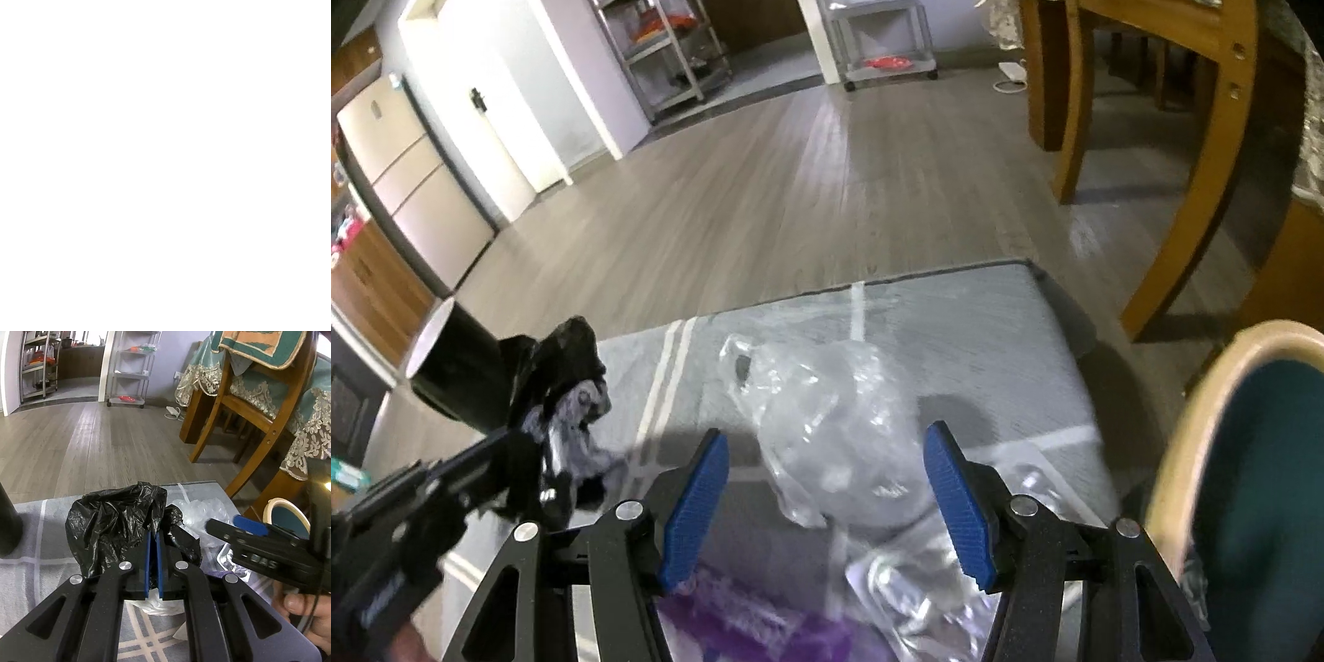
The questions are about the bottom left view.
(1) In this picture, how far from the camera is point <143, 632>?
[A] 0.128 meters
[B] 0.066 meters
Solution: A
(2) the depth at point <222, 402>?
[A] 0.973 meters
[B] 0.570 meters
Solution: B
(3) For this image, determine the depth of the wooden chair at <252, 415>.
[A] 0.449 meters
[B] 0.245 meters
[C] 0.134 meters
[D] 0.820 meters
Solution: A
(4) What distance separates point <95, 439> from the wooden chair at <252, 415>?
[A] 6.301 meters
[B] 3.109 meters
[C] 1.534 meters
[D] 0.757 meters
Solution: D
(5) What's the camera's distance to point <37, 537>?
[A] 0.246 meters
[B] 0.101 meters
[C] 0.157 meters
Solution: C
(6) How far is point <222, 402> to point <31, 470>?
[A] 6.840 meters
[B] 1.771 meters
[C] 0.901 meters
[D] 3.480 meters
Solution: C
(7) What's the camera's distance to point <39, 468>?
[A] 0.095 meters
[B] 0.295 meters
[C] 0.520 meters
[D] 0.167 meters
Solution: C
